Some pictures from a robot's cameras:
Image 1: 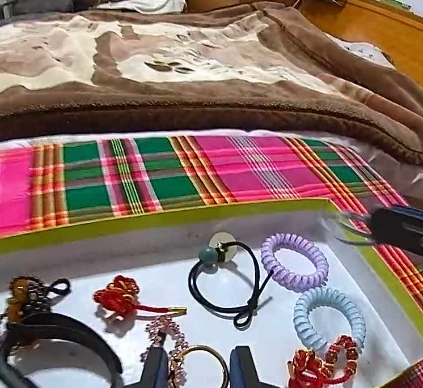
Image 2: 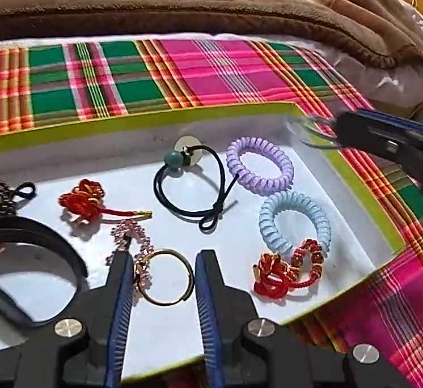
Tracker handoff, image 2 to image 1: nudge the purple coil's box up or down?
down
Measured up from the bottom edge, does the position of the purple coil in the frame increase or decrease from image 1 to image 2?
increase
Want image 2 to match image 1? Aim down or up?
up
